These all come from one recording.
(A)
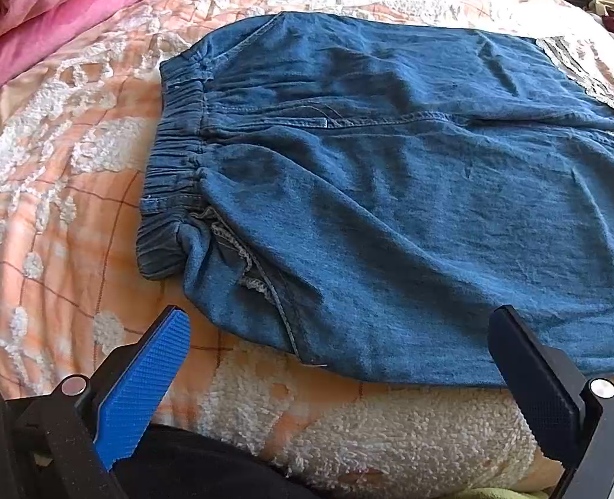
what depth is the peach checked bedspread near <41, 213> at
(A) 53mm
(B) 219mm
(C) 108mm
(B) 219mm
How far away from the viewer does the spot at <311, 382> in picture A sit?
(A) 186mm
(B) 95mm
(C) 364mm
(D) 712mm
(A) 186mm
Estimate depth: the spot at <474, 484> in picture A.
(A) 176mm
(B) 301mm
(A) 176mm
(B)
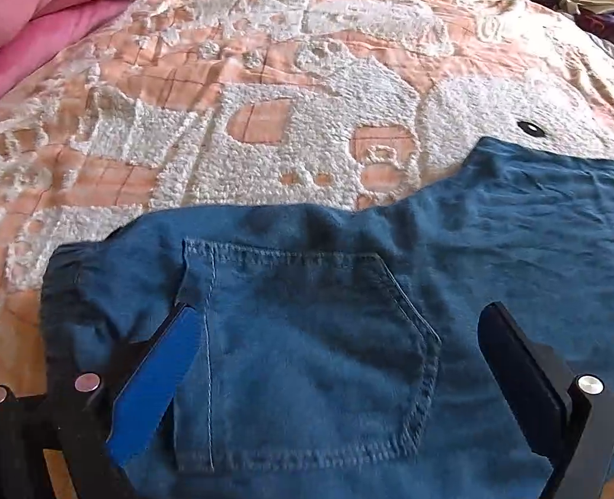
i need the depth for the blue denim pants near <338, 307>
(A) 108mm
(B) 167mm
(B) 167mm
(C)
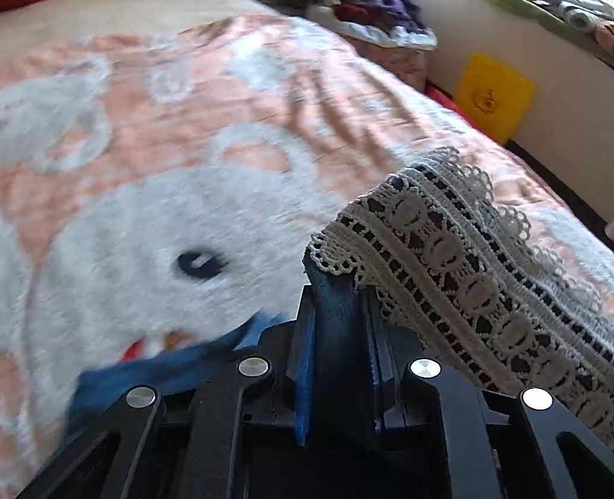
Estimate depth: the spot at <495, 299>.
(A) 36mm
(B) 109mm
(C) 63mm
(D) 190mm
(B) 109mm
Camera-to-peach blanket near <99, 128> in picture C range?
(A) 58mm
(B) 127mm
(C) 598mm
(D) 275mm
(D) 275mm
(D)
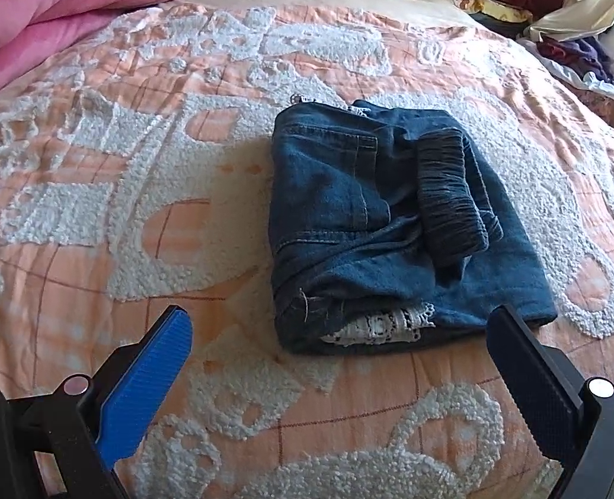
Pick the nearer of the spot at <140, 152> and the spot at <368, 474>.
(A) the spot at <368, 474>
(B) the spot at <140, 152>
(A) the spot at <368, 474>
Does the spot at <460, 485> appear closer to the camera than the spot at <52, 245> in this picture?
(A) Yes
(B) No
(A) Yes
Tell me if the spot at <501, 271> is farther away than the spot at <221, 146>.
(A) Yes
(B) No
(B) No
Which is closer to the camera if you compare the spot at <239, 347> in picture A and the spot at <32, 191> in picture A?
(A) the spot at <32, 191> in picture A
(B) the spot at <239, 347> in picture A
(B) the spot at <239, 347> in picture A
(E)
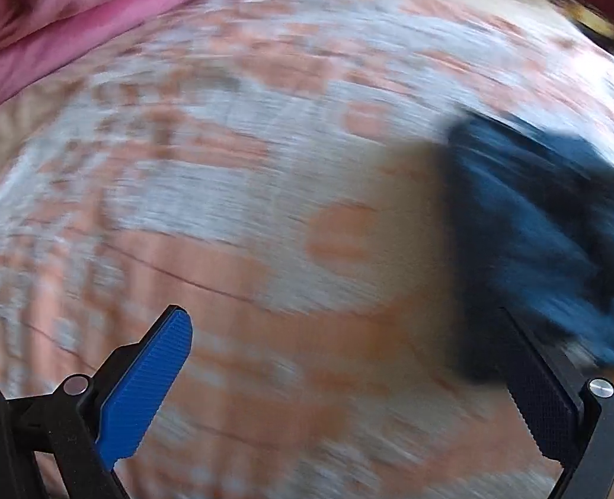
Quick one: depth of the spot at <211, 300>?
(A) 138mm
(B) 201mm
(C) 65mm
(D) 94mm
(B) 201mm
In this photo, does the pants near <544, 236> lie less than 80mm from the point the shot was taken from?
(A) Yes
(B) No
(B) No
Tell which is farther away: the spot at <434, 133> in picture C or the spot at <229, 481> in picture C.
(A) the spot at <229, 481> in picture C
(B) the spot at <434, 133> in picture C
(B) the spot at <434, 133> in picture C
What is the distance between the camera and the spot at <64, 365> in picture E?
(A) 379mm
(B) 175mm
(B) 175mm
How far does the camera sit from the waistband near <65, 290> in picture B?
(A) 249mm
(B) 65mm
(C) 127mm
(C) 127mm
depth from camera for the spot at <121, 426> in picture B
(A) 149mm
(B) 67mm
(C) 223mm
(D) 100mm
(B) 67mm
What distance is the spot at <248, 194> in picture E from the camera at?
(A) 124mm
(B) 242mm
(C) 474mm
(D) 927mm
(B) 242mm
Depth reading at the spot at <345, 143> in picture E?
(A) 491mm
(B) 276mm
(B) 276mm
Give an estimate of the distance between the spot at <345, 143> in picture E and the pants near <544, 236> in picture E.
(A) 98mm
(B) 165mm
(B) 165mm
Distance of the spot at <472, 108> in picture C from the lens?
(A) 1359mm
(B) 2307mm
(A) 1359mm
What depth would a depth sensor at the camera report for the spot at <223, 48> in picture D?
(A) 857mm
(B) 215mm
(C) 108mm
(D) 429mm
(D) 429mm
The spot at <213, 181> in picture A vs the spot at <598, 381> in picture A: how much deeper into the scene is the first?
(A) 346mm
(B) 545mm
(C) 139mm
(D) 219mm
(C) 139mm
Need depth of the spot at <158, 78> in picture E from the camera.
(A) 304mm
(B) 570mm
(A) 304mm
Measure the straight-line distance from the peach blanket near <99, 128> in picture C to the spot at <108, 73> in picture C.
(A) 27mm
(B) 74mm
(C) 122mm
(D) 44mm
(C) 122mm
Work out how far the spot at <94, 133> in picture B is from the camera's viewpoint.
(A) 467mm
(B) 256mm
(B) 256mm
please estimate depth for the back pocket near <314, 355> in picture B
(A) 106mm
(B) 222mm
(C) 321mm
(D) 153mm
(D) 153mm
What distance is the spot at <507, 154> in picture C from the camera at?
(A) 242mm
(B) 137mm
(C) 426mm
(C) 426mm
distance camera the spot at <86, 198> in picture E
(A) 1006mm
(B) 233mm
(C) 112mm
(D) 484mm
(B) 233mm
